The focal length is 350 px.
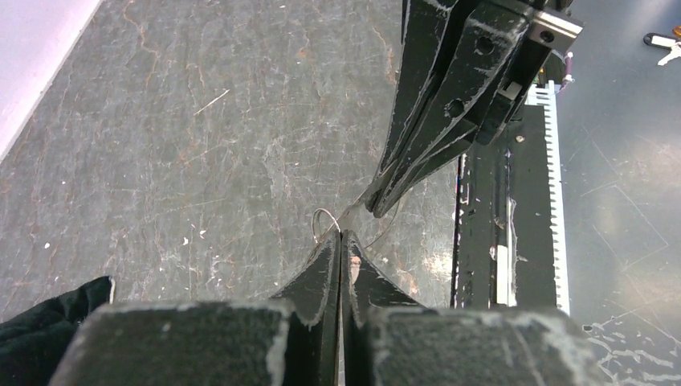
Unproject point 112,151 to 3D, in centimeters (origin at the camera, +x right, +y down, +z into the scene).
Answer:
(-36.3, -6.6, 53.4)

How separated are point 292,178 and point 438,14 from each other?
0.364m

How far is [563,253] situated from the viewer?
41.5 cm

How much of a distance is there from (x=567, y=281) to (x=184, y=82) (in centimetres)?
62.9

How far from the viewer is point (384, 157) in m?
0.195

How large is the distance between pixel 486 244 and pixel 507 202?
0.064m

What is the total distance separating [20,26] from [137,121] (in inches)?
10.54

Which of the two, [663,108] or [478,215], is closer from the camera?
[478,215]

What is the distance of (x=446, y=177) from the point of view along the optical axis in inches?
18.51

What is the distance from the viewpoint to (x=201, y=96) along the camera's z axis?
0.562 metres

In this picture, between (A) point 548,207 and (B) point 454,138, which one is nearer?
(B) point 454,138

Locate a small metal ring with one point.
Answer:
(321, 221)

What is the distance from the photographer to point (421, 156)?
18.7cm

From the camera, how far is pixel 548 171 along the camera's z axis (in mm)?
459

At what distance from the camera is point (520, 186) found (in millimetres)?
453

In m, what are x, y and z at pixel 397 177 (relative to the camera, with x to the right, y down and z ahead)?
(0.029, -0.009, 0.196)

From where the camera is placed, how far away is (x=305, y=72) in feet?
1.850

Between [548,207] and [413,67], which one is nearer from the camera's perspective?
[413,67]
